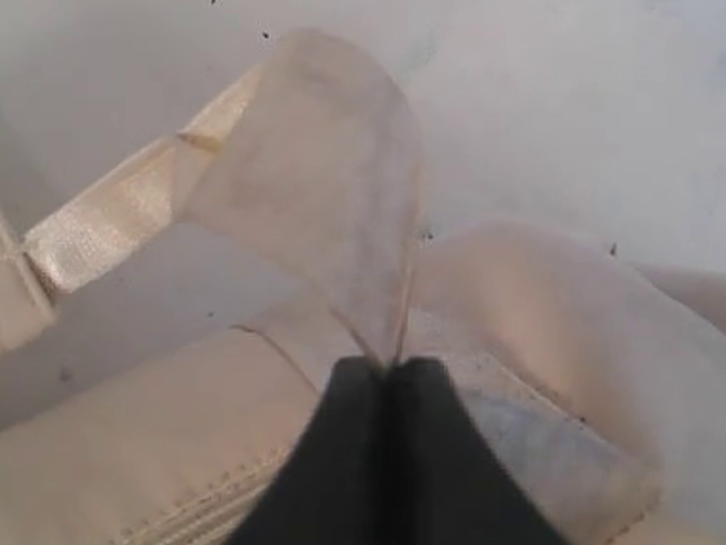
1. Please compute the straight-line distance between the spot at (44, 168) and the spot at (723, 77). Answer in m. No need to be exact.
That's roughly 0.33 m.
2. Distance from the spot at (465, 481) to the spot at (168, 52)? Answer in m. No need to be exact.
Approximately 0.29 m.
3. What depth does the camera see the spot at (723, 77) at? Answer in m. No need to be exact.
0.46 m or so.
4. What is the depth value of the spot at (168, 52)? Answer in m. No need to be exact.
About 0.35 m from the camera.
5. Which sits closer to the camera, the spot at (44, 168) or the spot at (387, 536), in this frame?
the spot at (387, 536)
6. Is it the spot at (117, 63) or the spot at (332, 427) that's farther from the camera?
The spot at (117, 63) is the farther one.
